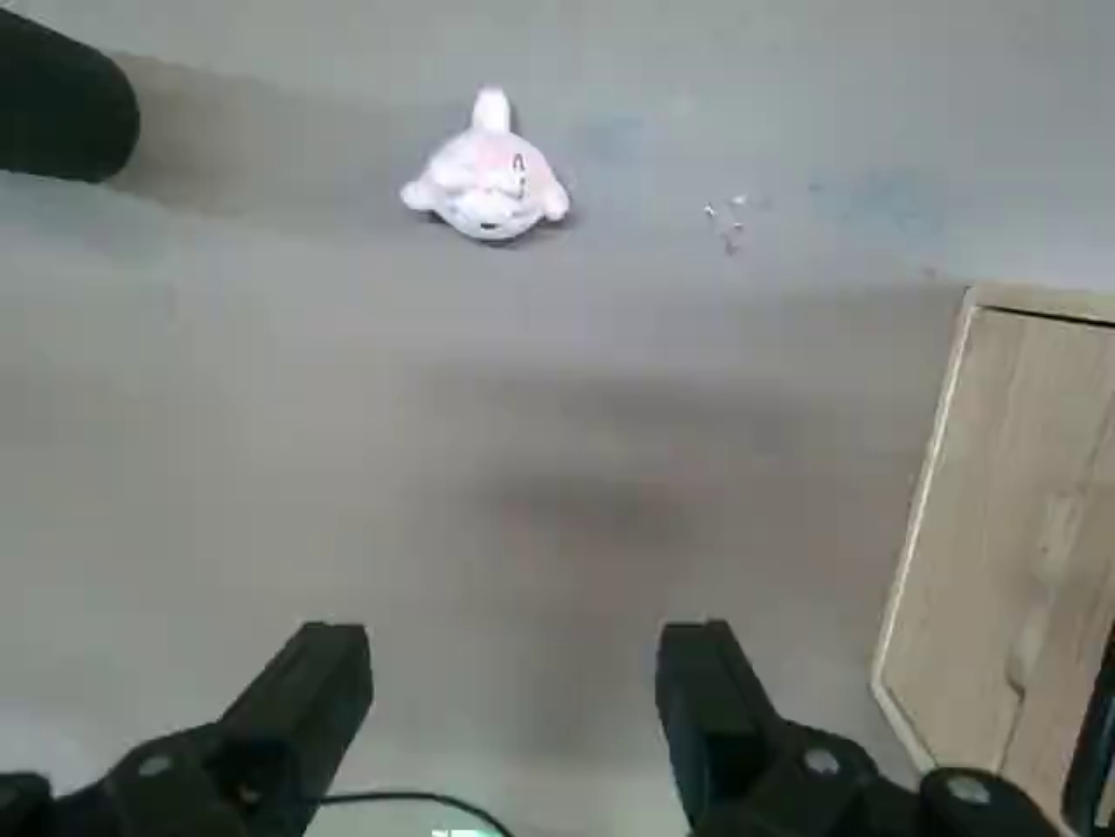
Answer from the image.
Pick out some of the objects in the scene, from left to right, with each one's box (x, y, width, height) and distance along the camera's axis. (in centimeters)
1. black cylinder: [0, 10, 139, 173]; 41.6 cm
2. pink white plush toy: [401, 87, 169, 154]; 42.1 cm
3. light wooden box: [873, 286, 242, 532]; 41.4 cm

